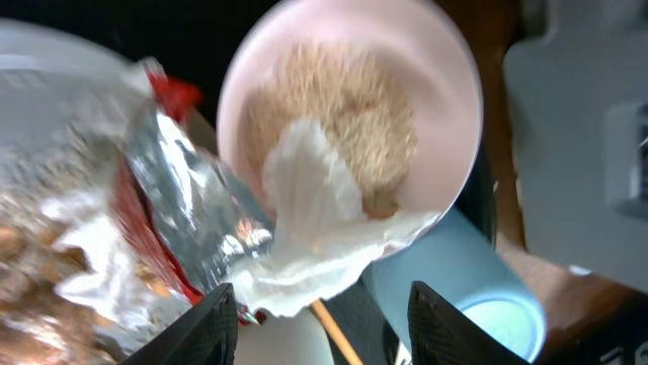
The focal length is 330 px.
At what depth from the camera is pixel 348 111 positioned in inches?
6.77

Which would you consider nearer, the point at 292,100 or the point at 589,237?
the point at 292,100

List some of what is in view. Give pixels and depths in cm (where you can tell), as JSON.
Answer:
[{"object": "bowl", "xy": [348, 101], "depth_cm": 17.1}, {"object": "light blue cup", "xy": [476, 298], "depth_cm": 13.6}, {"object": "white napkin", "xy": [315, 228]}]

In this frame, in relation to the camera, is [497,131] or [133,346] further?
[497,131]

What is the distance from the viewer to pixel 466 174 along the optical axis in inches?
6.63

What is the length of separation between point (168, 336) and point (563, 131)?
8.93 inches

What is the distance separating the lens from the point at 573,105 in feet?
0.60

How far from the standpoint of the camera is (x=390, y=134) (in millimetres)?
182

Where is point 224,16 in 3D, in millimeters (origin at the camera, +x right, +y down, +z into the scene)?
(-50, -82, 160)

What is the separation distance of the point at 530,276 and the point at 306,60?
24.2cm

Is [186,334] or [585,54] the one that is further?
[585,54]

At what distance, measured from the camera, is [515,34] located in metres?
0.21

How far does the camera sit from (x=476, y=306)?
5.33 inches

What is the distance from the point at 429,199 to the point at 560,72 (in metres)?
0.10

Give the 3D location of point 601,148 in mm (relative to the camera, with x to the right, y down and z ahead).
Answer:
(153, -20, 180)

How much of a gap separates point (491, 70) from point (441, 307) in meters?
0.19

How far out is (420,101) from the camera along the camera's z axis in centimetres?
17.8

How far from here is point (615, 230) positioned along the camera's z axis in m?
0.19
